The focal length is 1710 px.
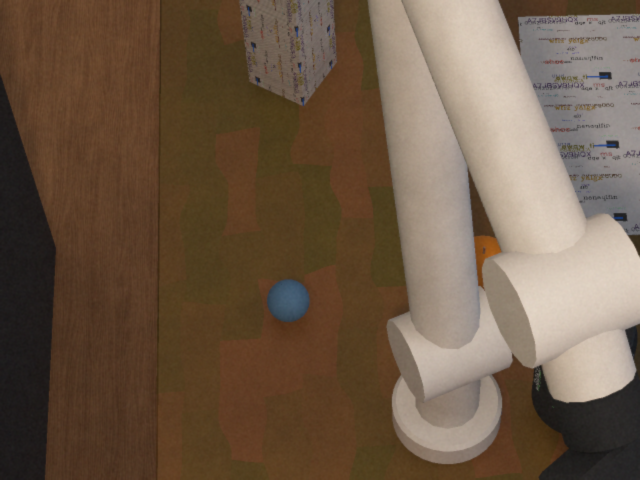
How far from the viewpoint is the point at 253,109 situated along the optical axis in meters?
1.878

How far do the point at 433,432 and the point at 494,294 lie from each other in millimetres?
464

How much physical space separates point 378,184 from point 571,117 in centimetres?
22.6

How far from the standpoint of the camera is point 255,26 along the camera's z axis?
1.806 m

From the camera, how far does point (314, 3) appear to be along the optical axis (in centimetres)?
178.0

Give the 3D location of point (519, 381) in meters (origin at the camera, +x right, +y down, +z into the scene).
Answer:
(0.196, 0.139, 1.678)

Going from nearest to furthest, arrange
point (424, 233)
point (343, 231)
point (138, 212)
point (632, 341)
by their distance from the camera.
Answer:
point (424, 233) → point (632, 341) → point (343, 231) → point (138, 212)

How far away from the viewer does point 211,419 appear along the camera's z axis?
167.0 cm

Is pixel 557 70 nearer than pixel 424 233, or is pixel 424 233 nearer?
pixel 424 233

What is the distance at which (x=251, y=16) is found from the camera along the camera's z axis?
1.796 meters

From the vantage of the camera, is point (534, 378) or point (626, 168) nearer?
point (534, 378)

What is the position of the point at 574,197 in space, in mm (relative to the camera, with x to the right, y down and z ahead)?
(172, -29, 1154)

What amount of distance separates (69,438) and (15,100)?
2.254 feet

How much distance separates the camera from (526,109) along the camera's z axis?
1.146 m

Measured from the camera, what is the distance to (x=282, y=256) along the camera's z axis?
1.770 metres

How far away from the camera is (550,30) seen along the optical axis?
6.298 feet

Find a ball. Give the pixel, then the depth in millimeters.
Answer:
(288, 300), 1694 millimeters

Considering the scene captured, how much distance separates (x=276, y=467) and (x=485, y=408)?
0.208 m
